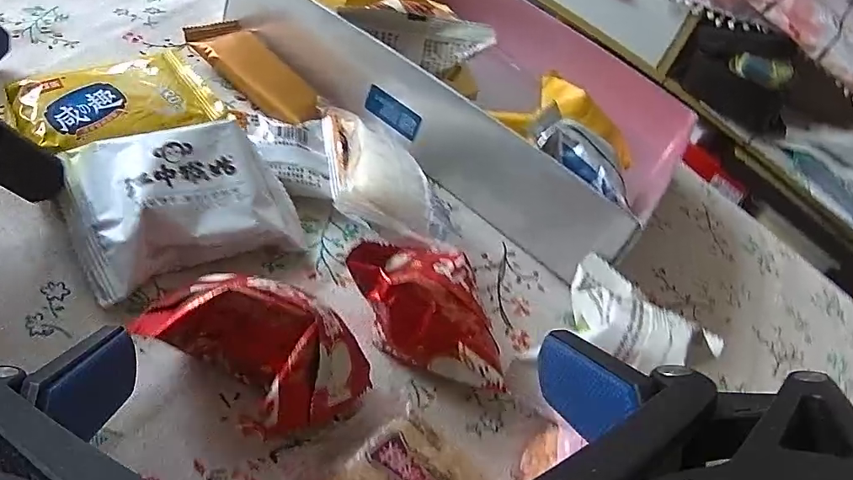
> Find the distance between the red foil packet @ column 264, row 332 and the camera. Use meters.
Close to 0.169 m.
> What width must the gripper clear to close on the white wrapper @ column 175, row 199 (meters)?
Around 0.050 m across.
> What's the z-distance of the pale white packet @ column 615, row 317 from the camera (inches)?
I'd estimate 7.9 in.
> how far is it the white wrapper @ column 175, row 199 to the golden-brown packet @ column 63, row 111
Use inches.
I'd say 2.6 in.
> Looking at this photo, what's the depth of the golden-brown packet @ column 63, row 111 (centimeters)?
Its depth is about 22.6 cm.
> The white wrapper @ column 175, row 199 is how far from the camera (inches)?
Around 8.2 in.
